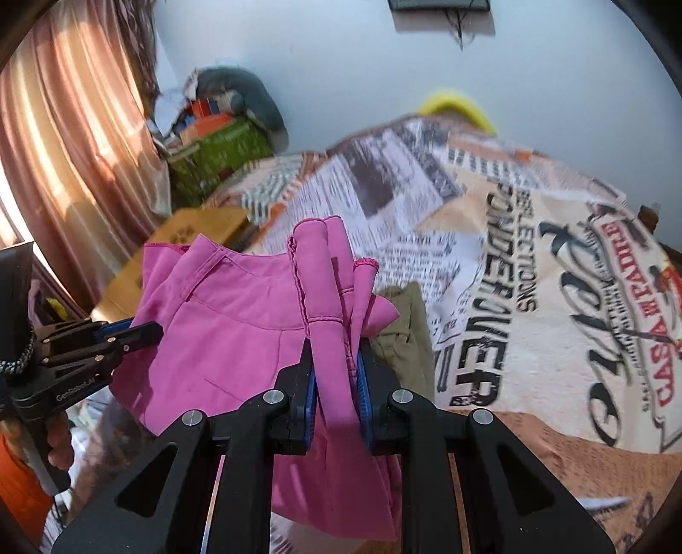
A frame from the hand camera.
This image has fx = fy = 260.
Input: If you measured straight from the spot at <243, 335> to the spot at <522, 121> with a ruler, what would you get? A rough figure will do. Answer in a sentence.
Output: Taking depth into account, the spot at <243, 335> and the spot at <522, 121> are 126 cm apart.
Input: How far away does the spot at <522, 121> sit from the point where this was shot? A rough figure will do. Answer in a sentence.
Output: From the lens, the spot at <522, 121> is about 73 cm away.
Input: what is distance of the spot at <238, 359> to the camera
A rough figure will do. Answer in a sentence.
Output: The photo places the spot at <238, 359> at a depth of 15 cm.
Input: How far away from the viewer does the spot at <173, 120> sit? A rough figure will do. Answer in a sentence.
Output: Relative to the camera, the spot at <173, 120> sits at a depth of 111 cm.
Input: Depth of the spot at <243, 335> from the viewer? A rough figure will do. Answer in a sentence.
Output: From where the picture was taken, the spot at <243, 335> is about 16 cm away.
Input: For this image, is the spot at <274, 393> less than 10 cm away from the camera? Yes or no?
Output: Yes.
